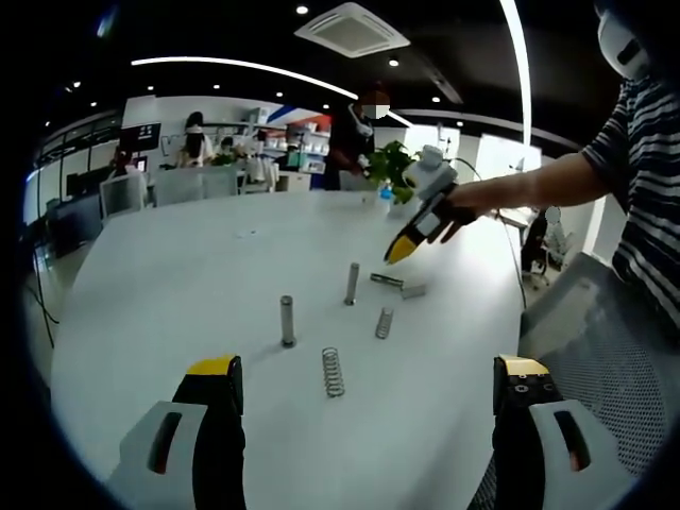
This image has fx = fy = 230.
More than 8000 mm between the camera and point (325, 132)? no
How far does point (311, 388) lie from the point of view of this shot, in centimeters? Point (311, 388) is at a depth of 17.4 cm.
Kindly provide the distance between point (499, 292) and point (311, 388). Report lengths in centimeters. The vector from point (499, 292) to point (311, 388) has a length of 41.6 cm.
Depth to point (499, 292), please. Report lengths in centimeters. The depth of point (499, 292) is 40.8 cm.
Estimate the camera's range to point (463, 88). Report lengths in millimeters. From the lens, point (463, 88) is about 2683 mm away.
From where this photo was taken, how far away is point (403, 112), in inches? The estimated depth of point (403, 112) from the camera is 170.5 in.
